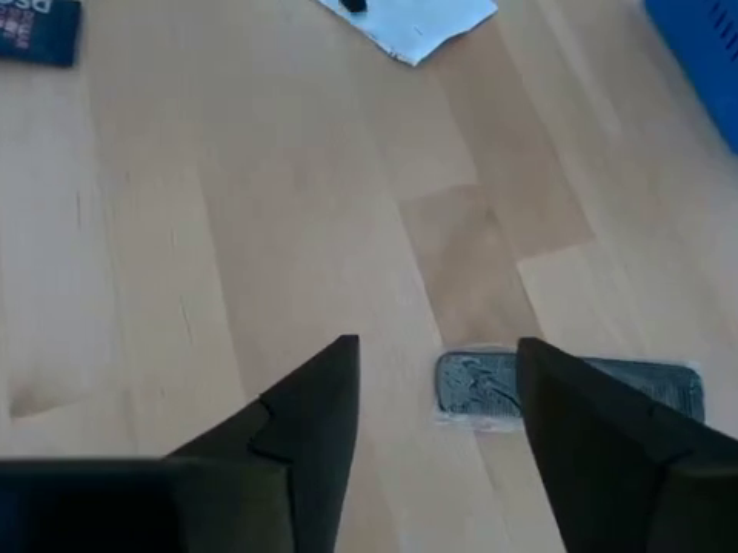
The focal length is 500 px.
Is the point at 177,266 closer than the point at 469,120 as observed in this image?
Yes

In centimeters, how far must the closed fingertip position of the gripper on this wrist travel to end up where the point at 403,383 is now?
12.0

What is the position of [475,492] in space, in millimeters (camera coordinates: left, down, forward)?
(-46, 92, 210)

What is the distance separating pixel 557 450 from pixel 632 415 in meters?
0.02

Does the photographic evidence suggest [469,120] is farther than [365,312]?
Yes

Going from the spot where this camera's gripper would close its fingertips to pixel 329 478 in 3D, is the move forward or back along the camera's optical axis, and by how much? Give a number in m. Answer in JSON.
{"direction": "back", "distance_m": 0.029}

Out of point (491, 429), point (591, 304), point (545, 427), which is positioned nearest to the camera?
point (545, 427)

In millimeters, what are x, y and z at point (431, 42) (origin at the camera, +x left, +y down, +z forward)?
(-37, -137, 289)

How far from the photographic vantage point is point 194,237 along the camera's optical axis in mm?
246

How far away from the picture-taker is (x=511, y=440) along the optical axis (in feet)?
0.71

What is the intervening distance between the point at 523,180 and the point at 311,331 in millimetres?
137

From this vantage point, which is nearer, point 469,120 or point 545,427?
point 545,427

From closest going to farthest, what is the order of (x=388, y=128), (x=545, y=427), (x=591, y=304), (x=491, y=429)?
(x=545, y=427)
(x=491, y=429)
(x=591, y=304)
(x=388, y=128)

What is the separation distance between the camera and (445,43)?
291 millimetres

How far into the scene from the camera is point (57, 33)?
10.80 inches

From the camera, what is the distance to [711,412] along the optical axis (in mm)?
224

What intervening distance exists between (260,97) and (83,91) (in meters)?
0.09

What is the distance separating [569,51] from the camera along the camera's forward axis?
0.963 ft

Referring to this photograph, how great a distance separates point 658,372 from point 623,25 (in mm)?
218

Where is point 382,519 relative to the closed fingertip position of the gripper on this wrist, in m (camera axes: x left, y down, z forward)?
(0.011, 0.083, 0.097)

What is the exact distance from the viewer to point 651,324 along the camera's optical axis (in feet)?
0.78

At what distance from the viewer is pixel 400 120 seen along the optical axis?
0.27 m

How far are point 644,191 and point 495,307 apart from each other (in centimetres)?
11.1

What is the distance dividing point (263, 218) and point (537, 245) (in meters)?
0.14

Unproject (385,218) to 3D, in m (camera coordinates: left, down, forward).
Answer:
(-0.009, -0.029, 0.252)

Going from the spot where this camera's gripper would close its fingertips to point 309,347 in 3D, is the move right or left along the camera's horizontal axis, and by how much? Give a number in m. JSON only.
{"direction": "left", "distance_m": 0.043}

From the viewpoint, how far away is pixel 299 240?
24.7 cm
